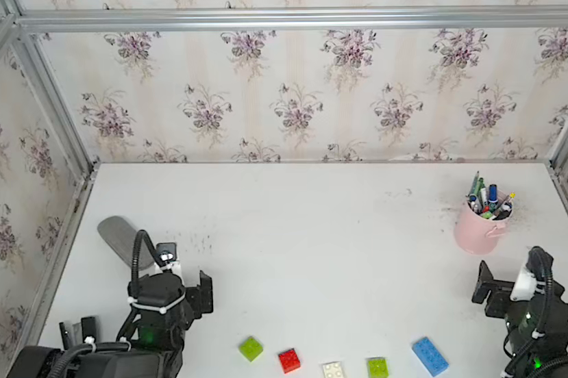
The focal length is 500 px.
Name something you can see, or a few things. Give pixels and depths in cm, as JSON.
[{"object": "blue long lego brick", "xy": [434, 361], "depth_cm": 89.5}, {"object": "pink pen cup", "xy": [475, 233], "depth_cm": 99.1}, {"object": "grey whiteboard eraser", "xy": [116, 230], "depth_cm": 104.7}, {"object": "coloured pens in cup", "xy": [484, 199], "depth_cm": 102.7}]
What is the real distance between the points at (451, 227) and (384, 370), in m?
0.377
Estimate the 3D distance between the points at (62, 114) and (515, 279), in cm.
98.6
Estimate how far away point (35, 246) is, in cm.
105.7
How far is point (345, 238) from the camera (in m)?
1.078
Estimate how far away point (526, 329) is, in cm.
72.5
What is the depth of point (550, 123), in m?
1.200
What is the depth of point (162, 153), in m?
1.228
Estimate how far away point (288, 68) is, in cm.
106.7
